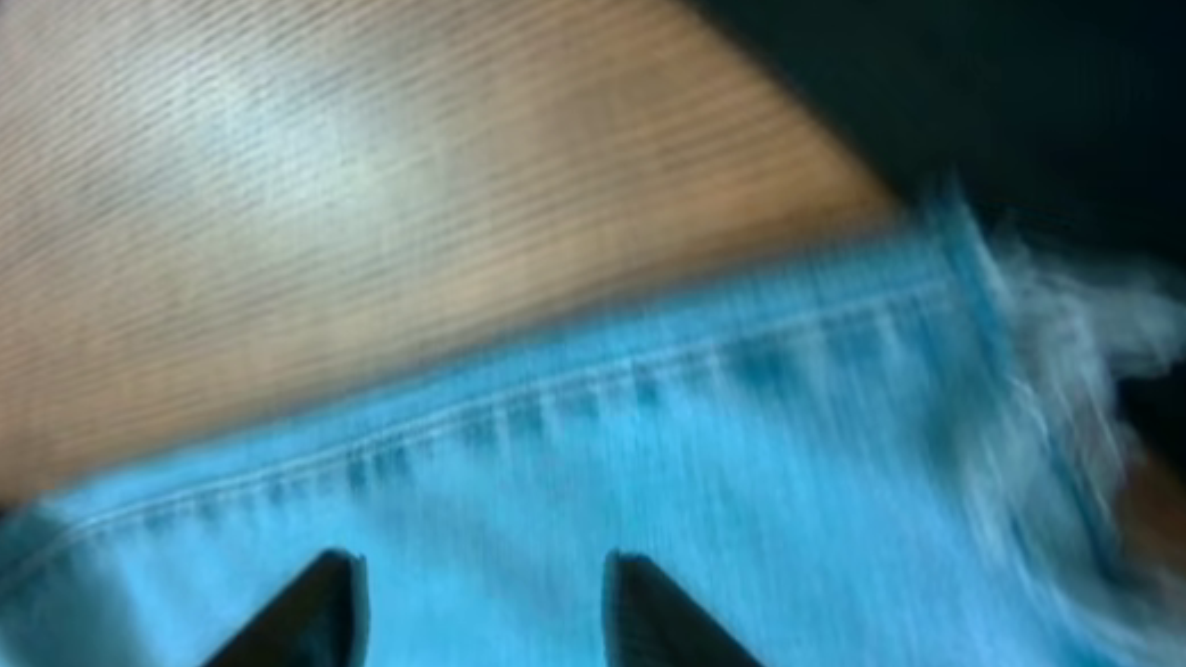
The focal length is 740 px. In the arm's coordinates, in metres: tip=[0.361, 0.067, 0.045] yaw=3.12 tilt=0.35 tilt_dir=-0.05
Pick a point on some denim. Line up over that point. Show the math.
Denim: at (727, 431)
Spot straight below the gripper: (585, 385)
Error right in the picture ≈ 0.027 m
Error up in the picture ≈ -0.004 m
Picture right, in the arm's axes = (cos(yaw), sin(yaw)) = (cos(3.12), sin(3.12)) = (-1.000, 0.022)
Picture up, in the arm's axes = (-sin(yaw), cos(yaw)) = (-0.022, -1.000)
Move = error right × picture right + error up × picture up = 0.027 × (-1.000, 0.022) + (-0.004) × (-0.022, -1.000) = (-0.027, 0.005) m
New position = tip + move = (0.361, 0.067) + (-0.027, 0.005) = (0.334, 0.072) m
Distance to move = √((-0.027)² + 0.005²) = 0.027 m
Lined up before the move (within 0.02 m)? 0.027 ≥ 0.02, so no
